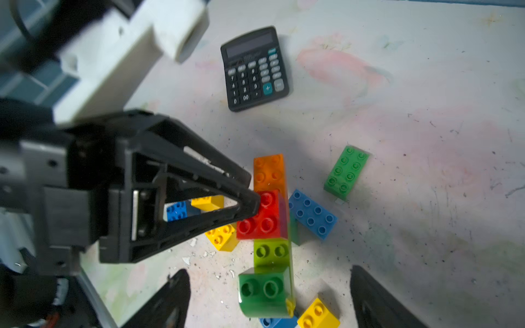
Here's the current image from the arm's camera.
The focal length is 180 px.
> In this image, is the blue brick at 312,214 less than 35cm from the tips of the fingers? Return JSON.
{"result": true}
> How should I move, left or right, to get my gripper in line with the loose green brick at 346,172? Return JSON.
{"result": "right"}
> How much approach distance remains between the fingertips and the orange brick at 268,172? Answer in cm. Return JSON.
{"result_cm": 8.9}
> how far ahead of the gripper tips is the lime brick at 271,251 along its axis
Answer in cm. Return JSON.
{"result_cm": 4.7}
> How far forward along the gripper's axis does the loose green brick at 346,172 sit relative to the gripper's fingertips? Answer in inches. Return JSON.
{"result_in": 6.2}
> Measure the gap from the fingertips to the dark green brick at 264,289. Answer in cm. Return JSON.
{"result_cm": 2.9}
